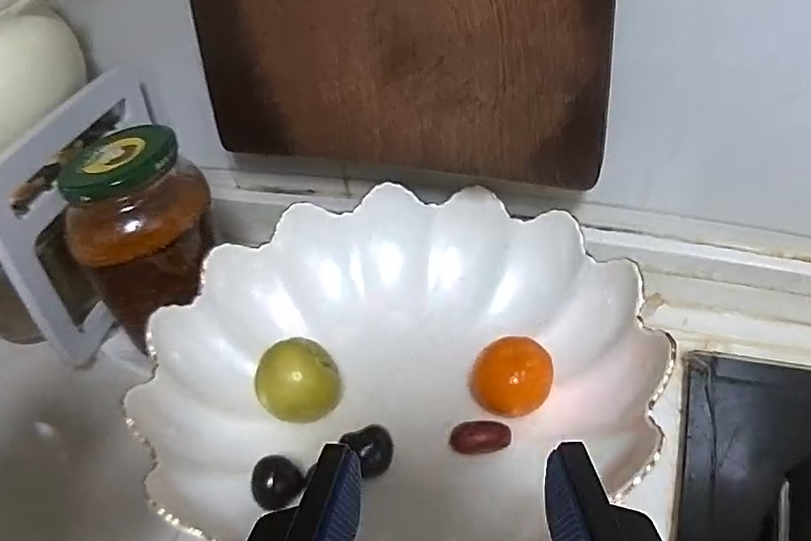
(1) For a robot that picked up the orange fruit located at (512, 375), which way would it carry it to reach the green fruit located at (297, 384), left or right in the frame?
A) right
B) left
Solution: B)
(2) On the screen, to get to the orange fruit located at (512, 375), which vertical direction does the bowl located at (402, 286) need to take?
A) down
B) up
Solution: A)
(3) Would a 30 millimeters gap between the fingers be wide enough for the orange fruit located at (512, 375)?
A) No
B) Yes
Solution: A)
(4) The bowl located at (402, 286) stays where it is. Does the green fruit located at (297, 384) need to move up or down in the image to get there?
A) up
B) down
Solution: A)
